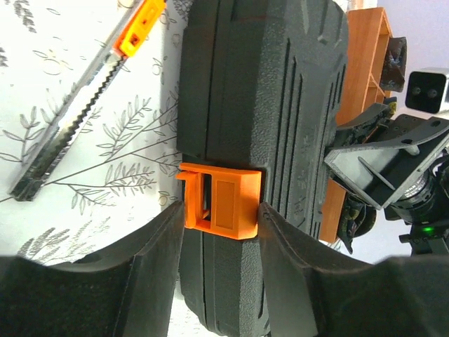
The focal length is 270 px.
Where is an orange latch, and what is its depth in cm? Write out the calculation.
Position in the image: (236, 187)
Opposite edges: (213, 234), (221, 167)
Size in the image = √((221 − 213)² + (234 − 167)²) = 67 px
Actual size ≈ 3.7 cm
Distance from the camera = focal length × actual size / size in the image = 270 × 3.7 / 67 = 14.9 cm
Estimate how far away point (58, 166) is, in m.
0.126
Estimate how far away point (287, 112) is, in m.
0.158
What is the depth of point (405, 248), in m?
0.658
